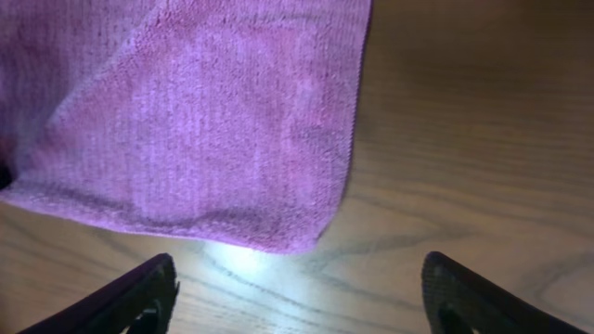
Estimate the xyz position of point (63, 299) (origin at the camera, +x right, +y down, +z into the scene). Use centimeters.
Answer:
(-20.5, 11.9, 26.4)

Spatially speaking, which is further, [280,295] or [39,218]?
[39,218]

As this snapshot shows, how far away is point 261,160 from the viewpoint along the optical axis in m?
0.216

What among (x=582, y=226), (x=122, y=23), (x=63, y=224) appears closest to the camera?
(x=582, y=226)

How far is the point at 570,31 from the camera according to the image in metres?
0.174

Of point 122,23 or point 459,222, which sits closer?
point 459,222

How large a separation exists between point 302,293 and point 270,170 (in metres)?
0.095

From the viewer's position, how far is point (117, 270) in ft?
0.822

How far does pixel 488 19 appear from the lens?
180 millimetres

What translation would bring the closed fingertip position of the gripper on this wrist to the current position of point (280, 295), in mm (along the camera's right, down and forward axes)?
(-10, 63, 132)

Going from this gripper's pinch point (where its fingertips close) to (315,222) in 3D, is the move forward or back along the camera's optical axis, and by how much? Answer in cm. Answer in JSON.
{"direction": "forward", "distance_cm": 12.0}

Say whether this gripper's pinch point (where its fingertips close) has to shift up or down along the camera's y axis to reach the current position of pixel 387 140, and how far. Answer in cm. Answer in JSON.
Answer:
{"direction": "up", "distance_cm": 5.1}

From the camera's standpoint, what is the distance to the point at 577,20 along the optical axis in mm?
173

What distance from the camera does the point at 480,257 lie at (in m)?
0.197

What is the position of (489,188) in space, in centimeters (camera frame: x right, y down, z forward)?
(12.5, 1.5, 19.1)

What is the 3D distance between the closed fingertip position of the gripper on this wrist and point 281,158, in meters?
0.125

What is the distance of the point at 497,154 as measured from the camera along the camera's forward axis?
188 mm

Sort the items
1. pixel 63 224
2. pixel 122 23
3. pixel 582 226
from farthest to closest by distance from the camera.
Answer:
1. pixel 63 224
2. pixel 122 23
3. pixel 582 226

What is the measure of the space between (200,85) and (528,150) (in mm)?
222

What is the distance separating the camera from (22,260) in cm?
26.7

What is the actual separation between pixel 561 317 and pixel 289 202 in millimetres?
191

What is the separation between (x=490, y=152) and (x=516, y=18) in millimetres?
81

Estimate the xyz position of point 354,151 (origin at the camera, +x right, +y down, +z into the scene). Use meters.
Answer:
(0.041, -0.009, 0.204)

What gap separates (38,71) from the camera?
0.240 m

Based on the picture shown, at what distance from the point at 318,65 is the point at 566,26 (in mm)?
145

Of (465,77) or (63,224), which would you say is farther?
(63,224)

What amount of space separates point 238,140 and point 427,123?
129 millimetres
